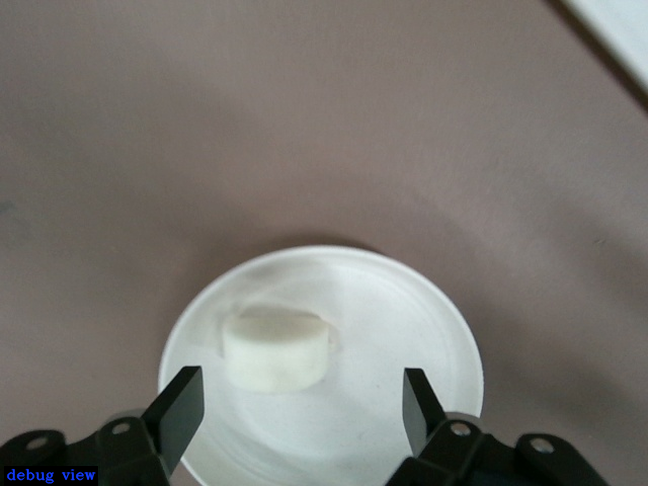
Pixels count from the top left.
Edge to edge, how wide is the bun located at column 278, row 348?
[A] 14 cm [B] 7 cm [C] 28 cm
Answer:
B
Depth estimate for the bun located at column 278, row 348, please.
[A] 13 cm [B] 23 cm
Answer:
B
